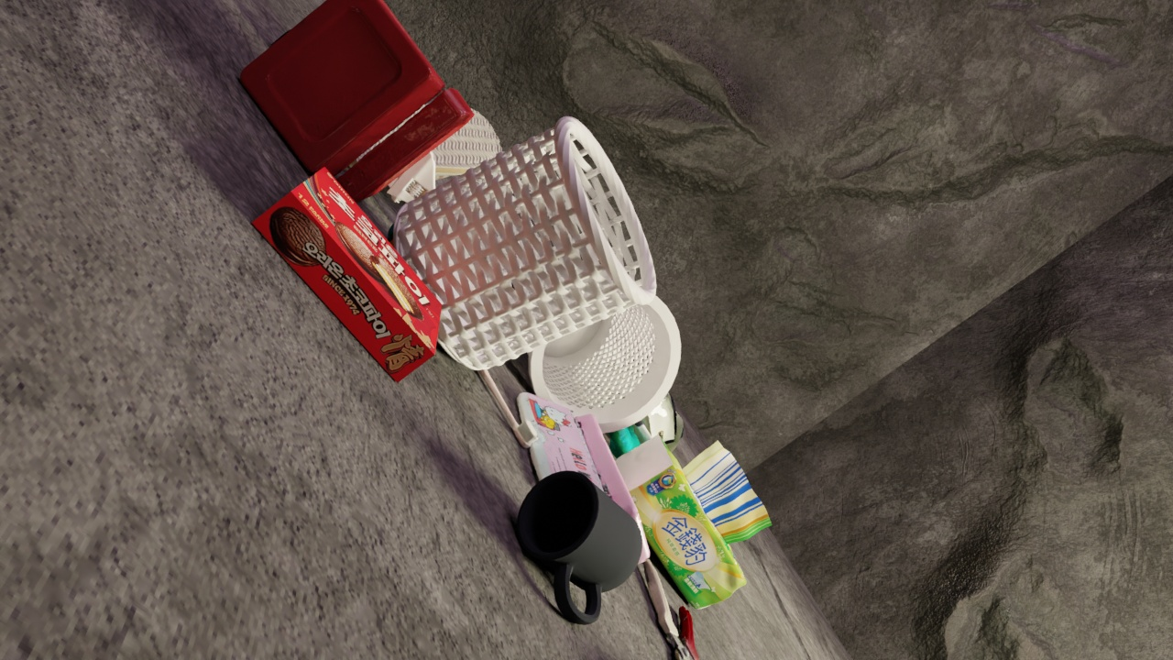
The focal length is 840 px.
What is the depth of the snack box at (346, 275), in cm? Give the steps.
Edges: (286, 194), (431, 357)
Real size ≈ 17.2 cm
Size in pixels = √((431 - 286)² + (357 - 194)²) = 218 px
Depth = focal length × real size / size in pixels = 840 × 17.2 / 218 = 66.3 cm
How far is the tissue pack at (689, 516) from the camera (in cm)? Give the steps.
Edges: (628, 427), (727, 598)
Real size ≈ 24.5 cm
Size in pixels = √((727 - 628)² + (598 - 427)²) = 198 px
Depth = focal length × real size / size in pixels = 840 × 24.5 / 198 = 103.9 cm
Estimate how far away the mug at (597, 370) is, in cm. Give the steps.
Edges: (602, 344), (601, 406)
Real size ≈ 9.8 cm
Size in pixels = √((602 - 601)² + (406 - 344)²) = 62 px
Depth = focal length × real size / size in pixels = 840 × 9.8 / 62 = 132.8 cm
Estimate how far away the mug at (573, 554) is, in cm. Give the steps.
Edges: (528, 492), (626, 581)
Real size ≈ 10.2 cm
Size in pixels = √((626 - 528)² + (581 - 492)²) = 132 px
Depth = focal length × real size / size in pixels = 840 × 10.2 / 132 = 64.9 cm
